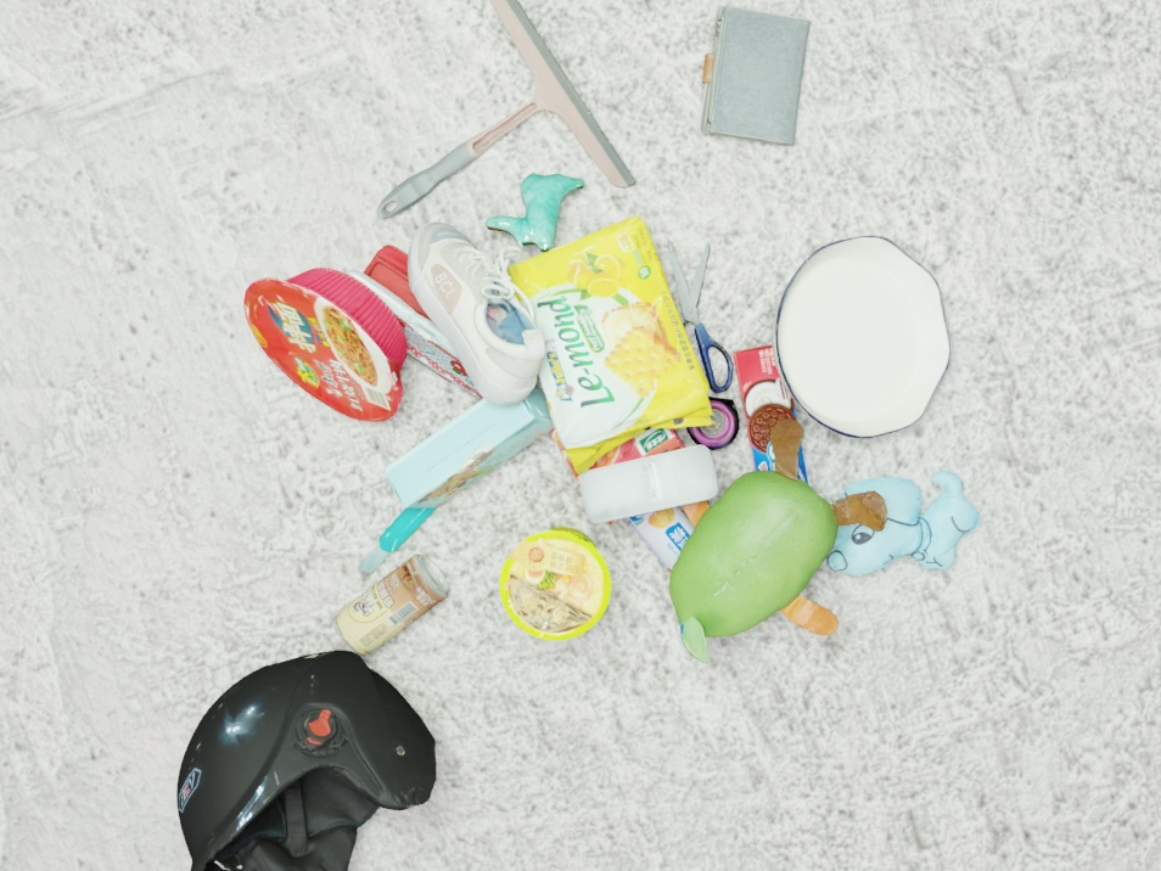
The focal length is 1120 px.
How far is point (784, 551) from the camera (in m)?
1.078
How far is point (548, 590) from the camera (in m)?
1.115
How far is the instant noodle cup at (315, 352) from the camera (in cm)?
114.9
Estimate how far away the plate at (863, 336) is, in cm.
115.1
